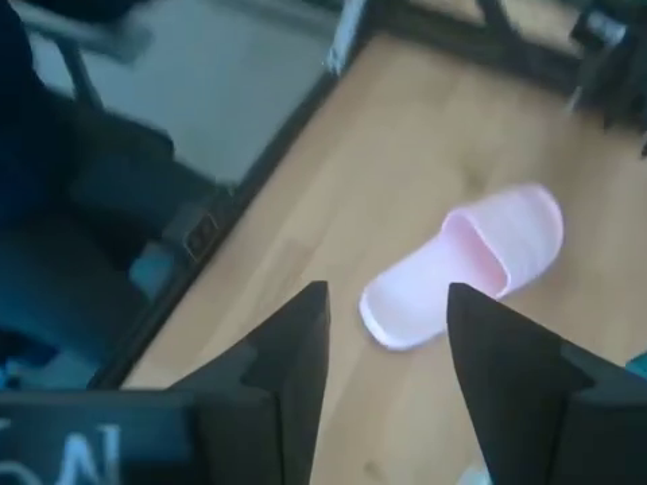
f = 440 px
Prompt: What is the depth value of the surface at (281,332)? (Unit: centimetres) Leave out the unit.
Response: 7.9

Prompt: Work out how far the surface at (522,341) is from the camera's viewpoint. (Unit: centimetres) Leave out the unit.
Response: 7.4

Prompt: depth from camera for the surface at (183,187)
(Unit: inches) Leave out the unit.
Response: 21.2

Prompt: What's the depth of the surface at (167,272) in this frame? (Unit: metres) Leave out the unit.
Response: 0.462

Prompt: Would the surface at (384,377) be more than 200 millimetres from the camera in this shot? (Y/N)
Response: Y

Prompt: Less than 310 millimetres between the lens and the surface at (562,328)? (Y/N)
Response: N

